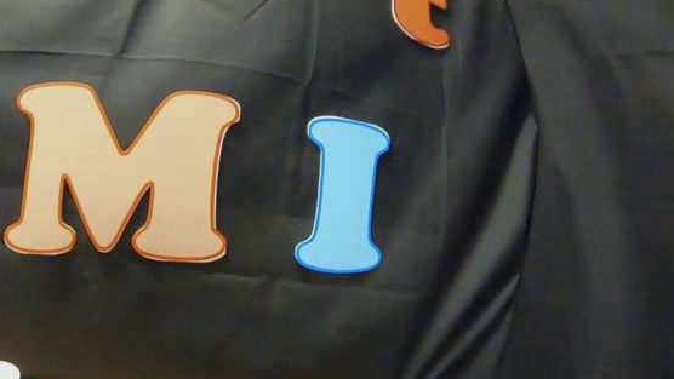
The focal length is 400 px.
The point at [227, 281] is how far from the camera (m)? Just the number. 0.564
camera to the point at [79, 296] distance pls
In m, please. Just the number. 0.469
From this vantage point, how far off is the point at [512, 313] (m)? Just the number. 0.823
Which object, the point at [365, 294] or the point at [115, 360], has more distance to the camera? point at [365, 294]
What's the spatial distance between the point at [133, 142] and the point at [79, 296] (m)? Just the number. 0.285
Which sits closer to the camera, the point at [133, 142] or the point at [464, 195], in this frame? point at [133, 142]
